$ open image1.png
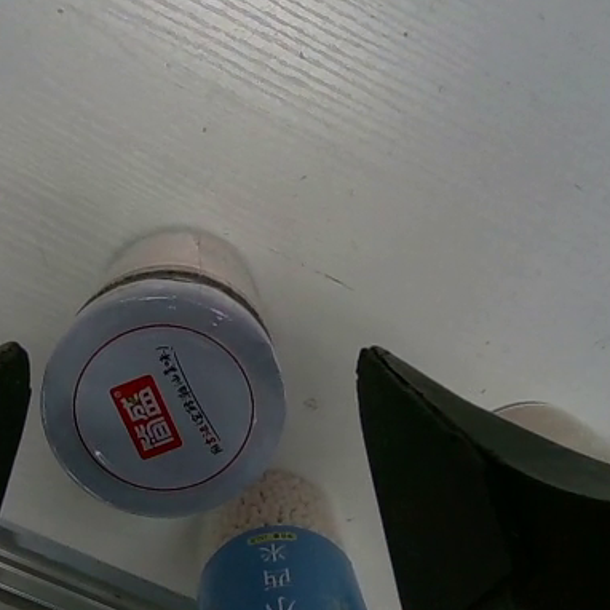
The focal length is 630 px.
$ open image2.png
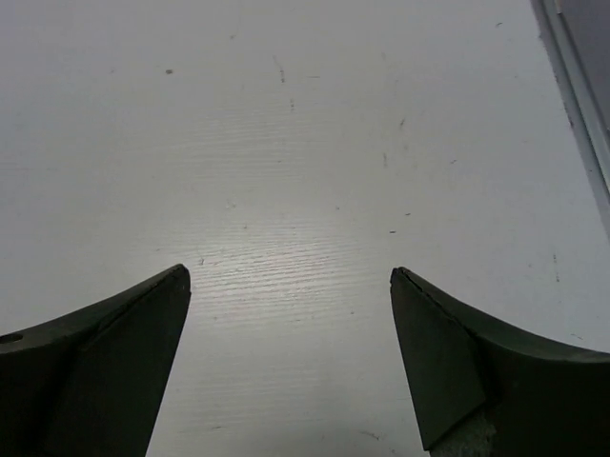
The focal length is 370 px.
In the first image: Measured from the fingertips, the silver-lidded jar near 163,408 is 1.5 centimetres away.
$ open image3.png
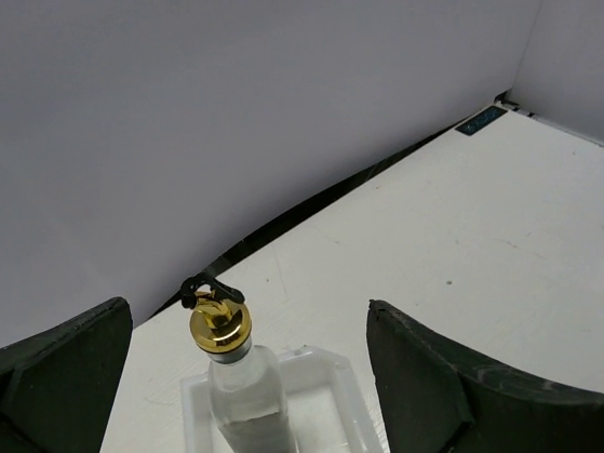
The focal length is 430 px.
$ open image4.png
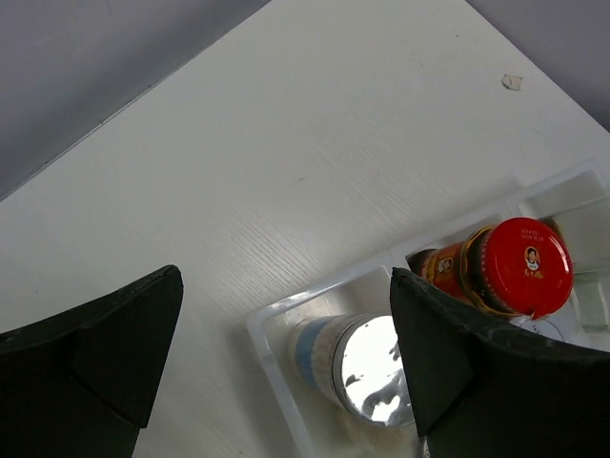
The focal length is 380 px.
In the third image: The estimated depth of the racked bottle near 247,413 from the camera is 30.4 centimetres.
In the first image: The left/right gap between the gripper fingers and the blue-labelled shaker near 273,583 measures 2.4 centimetres right.
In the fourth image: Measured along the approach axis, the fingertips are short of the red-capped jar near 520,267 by 5.2 centimetres.
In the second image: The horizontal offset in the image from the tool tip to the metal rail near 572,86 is 29.1 centimetres right.
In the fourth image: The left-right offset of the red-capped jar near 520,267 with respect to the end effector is 14.7 centimetres right.
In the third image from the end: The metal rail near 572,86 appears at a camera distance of 39.6 centimetres.
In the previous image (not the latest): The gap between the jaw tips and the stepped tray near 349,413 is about 31.9 centimetres.
